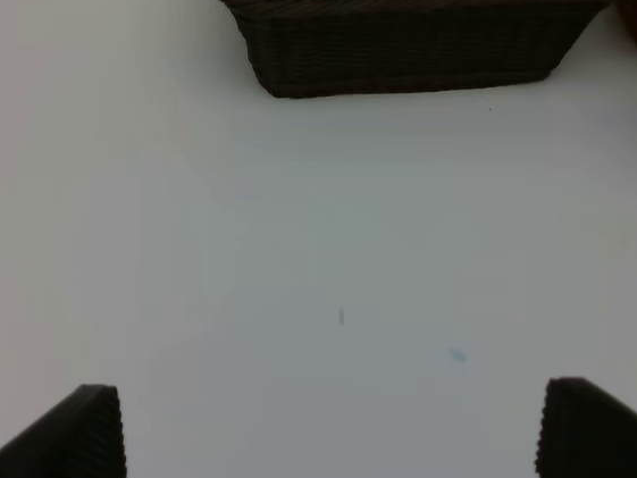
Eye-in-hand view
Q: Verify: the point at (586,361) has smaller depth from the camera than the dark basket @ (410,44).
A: yes
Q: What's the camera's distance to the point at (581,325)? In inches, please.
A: 16.9in
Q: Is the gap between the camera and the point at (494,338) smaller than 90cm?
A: yes
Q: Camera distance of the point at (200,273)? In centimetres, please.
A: 43.6cm
